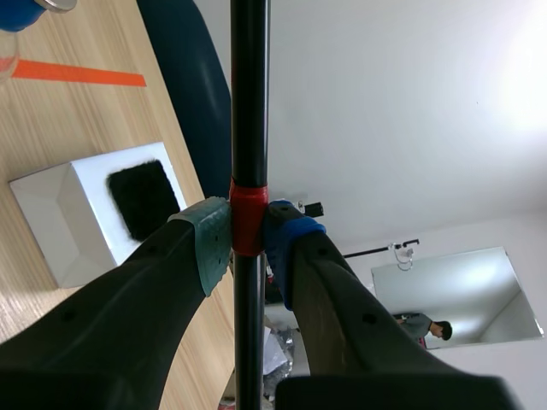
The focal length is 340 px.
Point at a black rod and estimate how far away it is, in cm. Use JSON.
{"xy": [249, 277], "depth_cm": 11.9}
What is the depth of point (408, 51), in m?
1.38
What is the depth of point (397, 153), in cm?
180.6
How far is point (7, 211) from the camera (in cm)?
30.1
